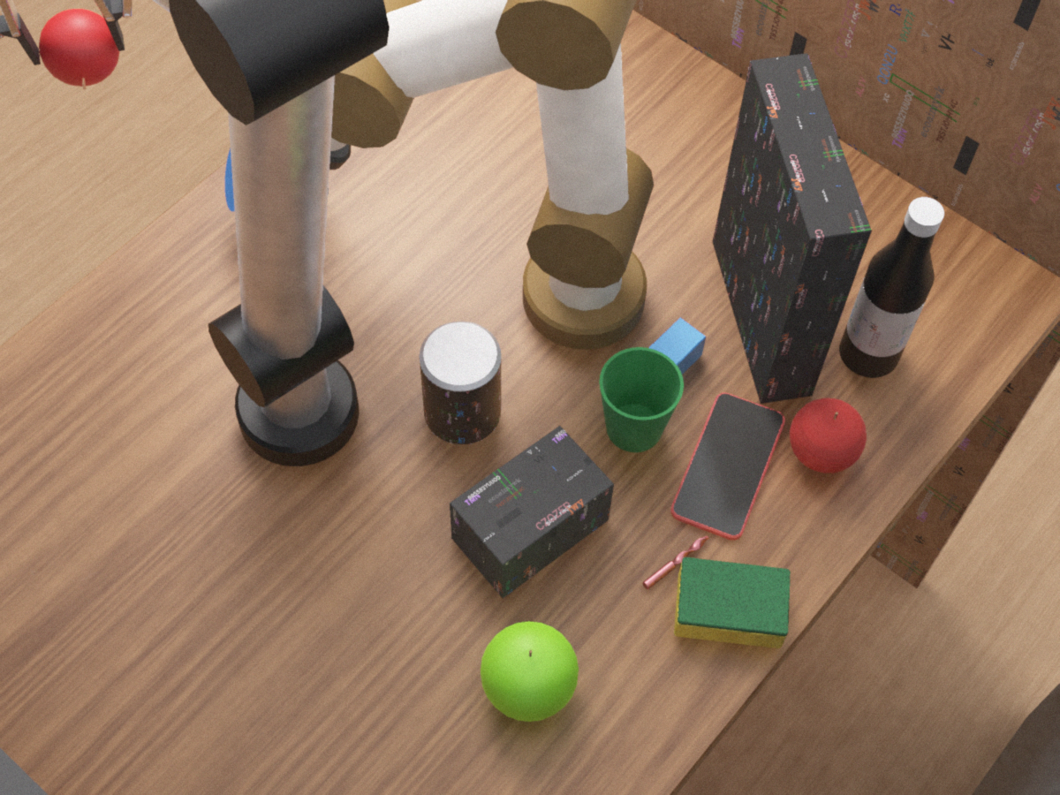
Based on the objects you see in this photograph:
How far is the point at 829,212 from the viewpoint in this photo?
49.34 inches

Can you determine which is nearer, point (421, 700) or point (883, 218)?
point (421, 700)

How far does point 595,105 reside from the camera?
1236mm

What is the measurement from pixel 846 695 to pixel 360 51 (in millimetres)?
1636

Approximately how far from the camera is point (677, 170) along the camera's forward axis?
161.7cm

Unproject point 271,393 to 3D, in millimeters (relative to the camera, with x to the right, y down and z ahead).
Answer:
(-222, -3, 1307)

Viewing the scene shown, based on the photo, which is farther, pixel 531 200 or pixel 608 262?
pixel 531 200

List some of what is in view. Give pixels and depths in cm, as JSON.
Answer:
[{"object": "sponge", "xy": [732, 602], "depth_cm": 133.4}]

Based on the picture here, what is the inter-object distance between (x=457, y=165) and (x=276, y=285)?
1.634 feet

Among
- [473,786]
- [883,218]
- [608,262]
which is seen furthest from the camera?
[883,218]

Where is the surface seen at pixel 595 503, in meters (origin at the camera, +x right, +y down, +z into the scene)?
(0.058, 0.094, 1.350)

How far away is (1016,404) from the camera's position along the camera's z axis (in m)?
1.880

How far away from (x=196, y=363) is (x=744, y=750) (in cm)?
112.7

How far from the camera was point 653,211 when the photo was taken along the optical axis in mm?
1589

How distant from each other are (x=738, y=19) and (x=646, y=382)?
0.531 meters

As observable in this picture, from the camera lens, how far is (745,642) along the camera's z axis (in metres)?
1.348

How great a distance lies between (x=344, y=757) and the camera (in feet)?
4.253

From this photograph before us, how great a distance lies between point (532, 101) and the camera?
166.0 centimetres
